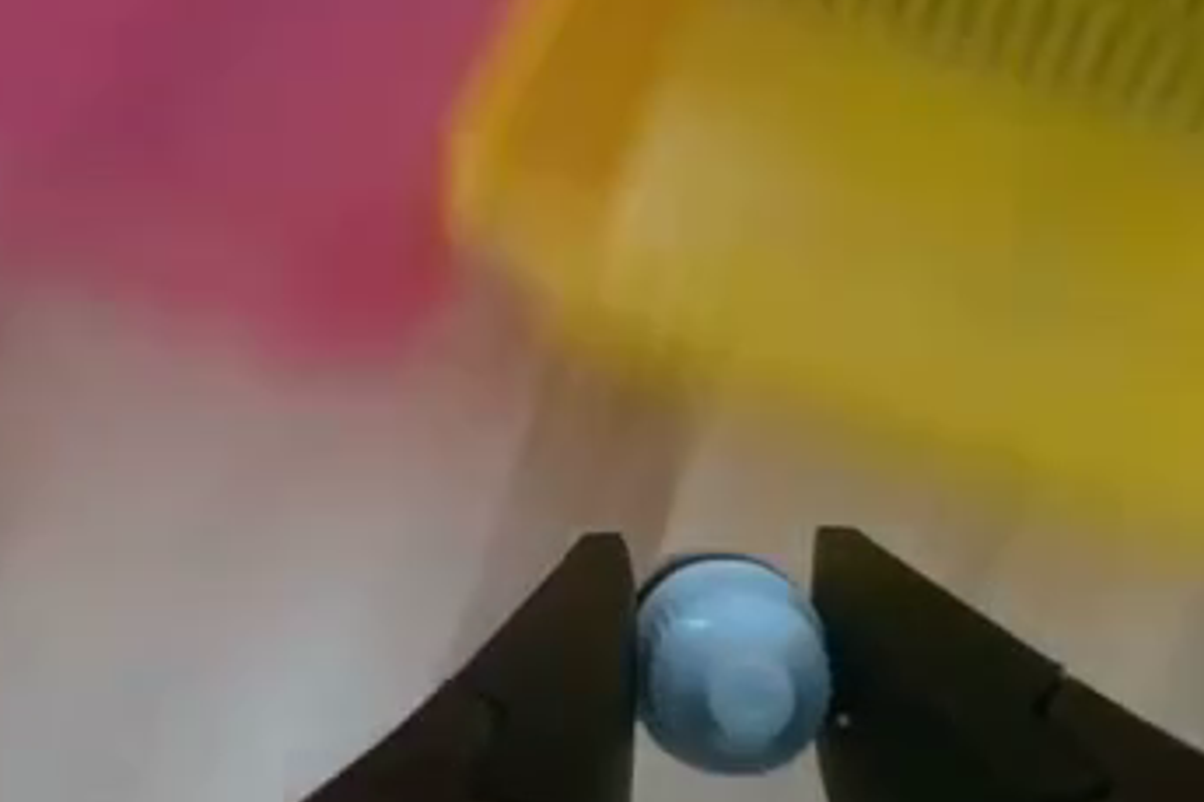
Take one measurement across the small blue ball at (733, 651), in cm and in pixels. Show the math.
Actual size ≈ 1.8 cm
Endpoints: (733, 555), (733, 775)
Size in the image = 775 - 555 = 220 px
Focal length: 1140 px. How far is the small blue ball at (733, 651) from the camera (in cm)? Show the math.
Depth = focal length * actual size / size in the image = 1140 * 1.8 / 220 = 9.3 cm
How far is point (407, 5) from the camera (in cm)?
24.1
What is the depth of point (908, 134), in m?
0.232
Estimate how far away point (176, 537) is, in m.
0.192
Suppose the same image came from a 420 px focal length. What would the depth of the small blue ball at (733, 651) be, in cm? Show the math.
Depth = focal length * actual size / size in the image = 420 * 1.8 / 220 = 3.4 cm
